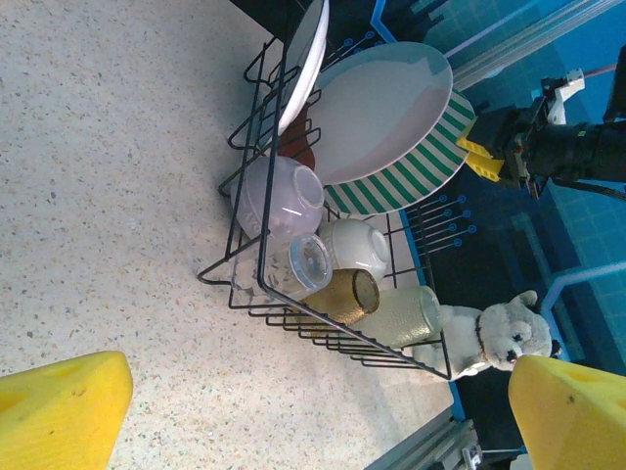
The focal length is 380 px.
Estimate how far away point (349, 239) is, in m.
0.495
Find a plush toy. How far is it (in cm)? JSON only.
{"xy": [490, 338], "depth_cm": 61.5}
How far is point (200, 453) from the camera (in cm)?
31.0
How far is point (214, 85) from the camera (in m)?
0.497
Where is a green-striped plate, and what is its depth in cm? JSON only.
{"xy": [409, 180], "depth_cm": 50.3}
